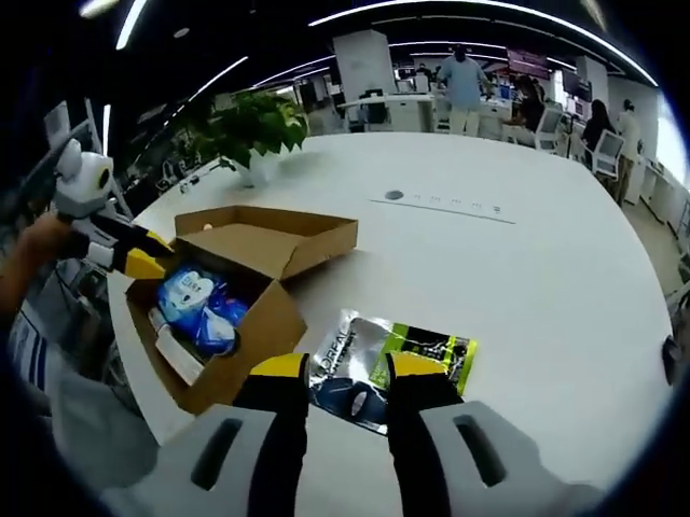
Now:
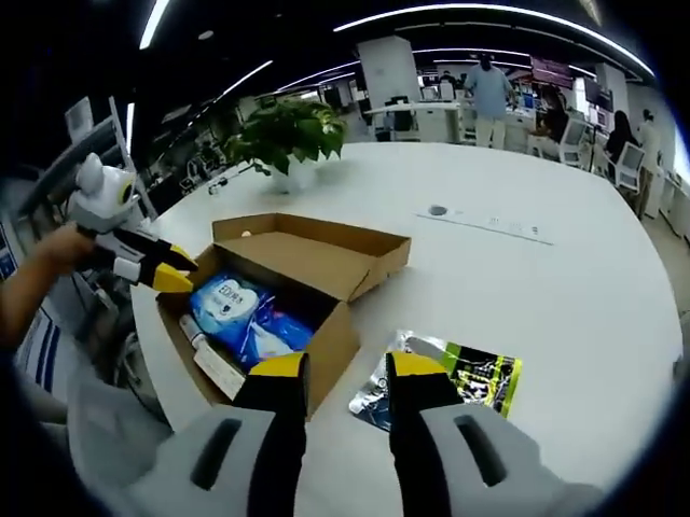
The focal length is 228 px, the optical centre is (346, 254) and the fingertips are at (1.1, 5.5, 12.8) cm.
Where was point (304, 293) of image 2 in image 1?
[251, 278]
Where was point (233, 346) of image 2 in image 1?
[190, 331]
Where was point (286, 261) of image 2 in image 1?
[236, 248]
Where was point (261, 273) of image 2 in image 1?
[216, 261]
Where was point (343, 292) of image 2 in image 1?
[278, 272]
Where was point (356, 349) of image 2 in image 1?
[302, 331]
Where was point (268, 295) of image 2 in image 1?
[221, 282]
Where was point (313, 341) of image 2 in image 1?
[245, 319]
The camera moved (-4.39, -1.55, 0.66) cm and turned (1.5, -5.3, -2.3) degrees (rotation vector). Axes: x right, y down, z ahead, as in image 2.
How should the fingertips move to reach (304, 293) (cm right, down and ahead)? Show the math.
Same point in image 1: (251, 278)
Lens distortion: too large to triangulate
Estimated depth ≈ 23.8 cm
Right of the camera = (x − centre x) × depth ÷ focal length = (304 − 346) × 23.8 ÷ 228 = -4.4 cm
Down from the camera = (y − centre y) × depth ÷ focal length = (293 − 254) × 23.8 ÷ 228 = 4.1 cm
Offset = (right, down, depth) − fingertips = (-4.4, 4.1, 23.8) − (1.1, 5.5, 12.8) = (-5.5, -1.4, 11.0) cm
Between the fingers? no
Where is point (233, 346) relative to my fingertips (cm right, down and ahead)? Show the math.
Same point in image 1: (190, 331)
Lens distortion: too large to triangulate
Estimated depth ≈ 24.3 cm
Right of the camera ≈ -14.1 cm
Down from the camera ≈ 11.5 cm
Offset = (right, down, depth) − fingertips = (-14.1, 11.5, 24.3) − (1.1, 5.5, 12.8) = (-15.2, 6.0, 11.5) cm
Between the fingers? no
